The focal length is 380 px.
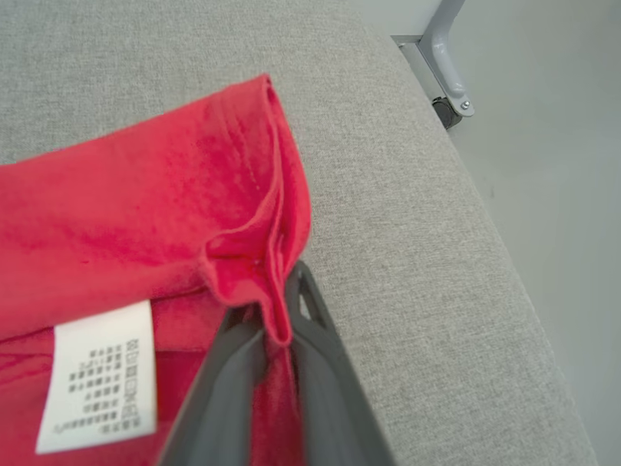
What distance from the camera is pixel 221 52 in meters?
0.228

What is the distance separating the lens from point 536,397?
0.192m

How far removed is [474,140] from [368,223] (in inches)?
28.34

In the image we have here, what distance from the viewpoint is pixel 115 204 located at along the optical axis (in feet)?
0.427

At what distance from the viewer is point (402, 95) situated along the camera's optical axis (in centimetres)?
27.1

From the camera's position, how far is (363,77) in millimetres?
264

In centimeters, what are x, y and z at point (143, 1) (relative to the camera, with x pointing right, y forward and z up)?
(-10.7, 23.4, 15.1)

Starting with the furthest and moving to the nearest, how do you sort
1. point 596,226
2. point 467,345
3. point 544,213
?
point 544,213
point 596,226
point 467,345

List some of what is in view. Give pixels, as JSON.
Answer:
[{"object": "white label", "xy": [97, 377]}]

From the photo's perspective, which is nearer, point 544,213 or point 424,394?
point 424,394

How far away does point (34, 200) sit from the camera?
0.127 meters

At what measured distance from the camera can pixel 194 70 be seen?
0.213 m

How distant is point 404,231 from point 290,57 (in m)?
0.135

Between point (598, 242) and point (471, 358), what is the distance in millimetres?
509

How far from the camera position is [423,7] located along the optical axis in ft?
2.454

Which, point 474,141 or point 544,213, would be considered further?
point 474,141

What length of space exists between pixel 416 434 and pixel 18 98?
0.784 feet

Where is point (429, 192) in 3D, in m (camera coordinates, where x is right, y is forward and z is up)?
(0.067, 0.228, 0.023)
